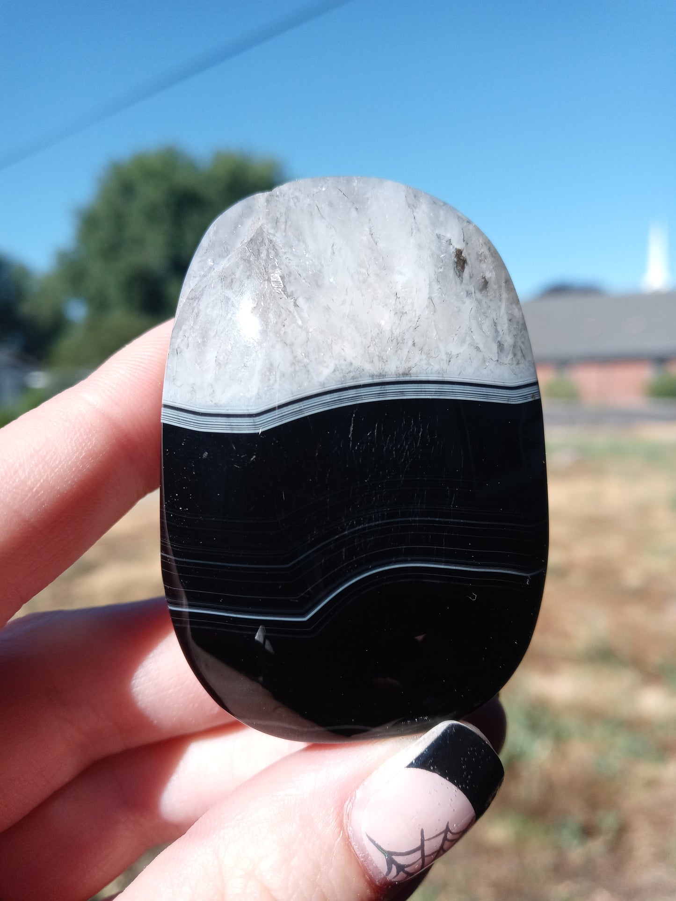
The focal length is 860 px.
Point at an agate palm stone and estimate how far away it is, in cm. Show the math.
Position in the image: (352, 461)
Opposite edges: (343, 182), (356, 736)
Apparent span = √((356 - 343)² + (736 - 182)²) = 554 px
Actual span ≈ 6.2 cm
Depth = focal length × actual span / apparent span = 860 × 6.2 / 554 = 9.6 cm
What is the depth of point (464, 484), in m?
0.097
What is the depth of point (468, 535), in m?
0.097
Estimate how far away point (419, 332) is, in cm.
9.7
